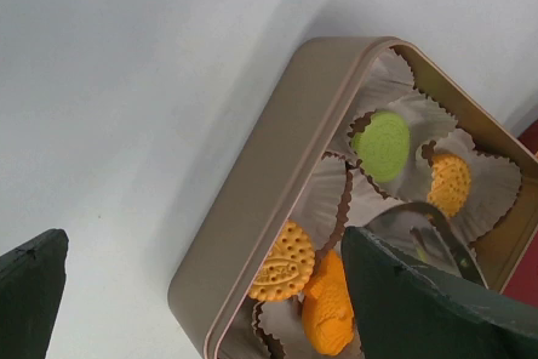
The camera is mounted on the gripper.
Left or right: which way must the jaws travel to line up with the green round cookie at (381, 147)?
right

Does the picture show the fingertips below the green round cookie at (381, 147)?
yes

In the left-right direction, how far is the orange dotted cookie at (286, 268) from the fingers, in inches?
right: 1.7 in

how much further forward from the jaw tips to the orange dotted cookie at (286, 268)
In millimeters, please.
about 44 mm

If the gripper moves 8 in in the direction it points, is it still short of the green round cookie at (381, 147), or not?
no

